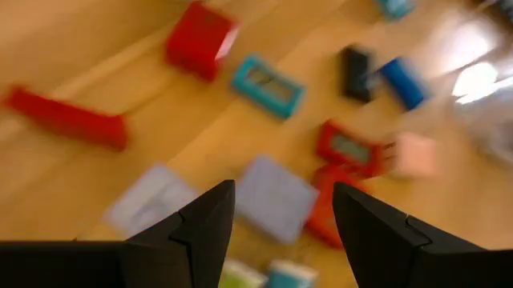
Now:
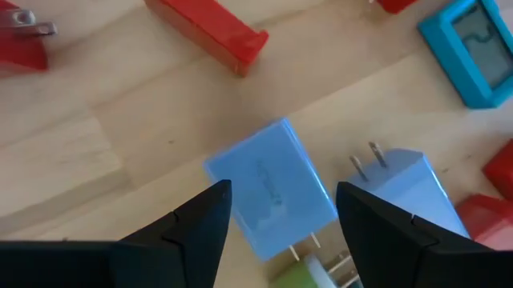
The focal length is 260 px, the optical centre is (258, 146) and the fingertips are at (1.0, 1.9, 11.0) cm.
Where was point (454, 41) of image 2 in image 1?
[251, 87]
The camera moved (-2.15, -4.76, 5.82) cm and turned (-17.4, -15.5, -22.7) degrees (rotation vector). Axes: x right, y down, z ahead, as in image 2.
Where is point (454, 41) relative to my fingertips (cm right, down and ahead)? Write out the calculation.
Same point in image 1: (251, 87)
Lens distortion: small
Corrected for the turn = (251, 87) rotated by (17.4, 15.5, 22.7) degrees = (371, 9)
Disparity in x = 371 - 454 = -83 px
Pixels from centre = 371 - 258 = 113 px
Depth = (focal length * move right - pixels from centre * move ahead) / disparity = (260 * (-2.15) - 113 * 5.82) / (-83) = (-559 - 657.66) / (-83) = -1216.66 / (-83) = 14.7 cm
Right of the camera: about 11.2 cm
Down from the camera: about -6.1 cm
From the fingertips = (right, down, depth) - fingertips = (11.2, -6.1, 14.7) - (1.0, 1.9, 11.0) = (10.2, -8.0, 3.7) cm
Between the fingers? no
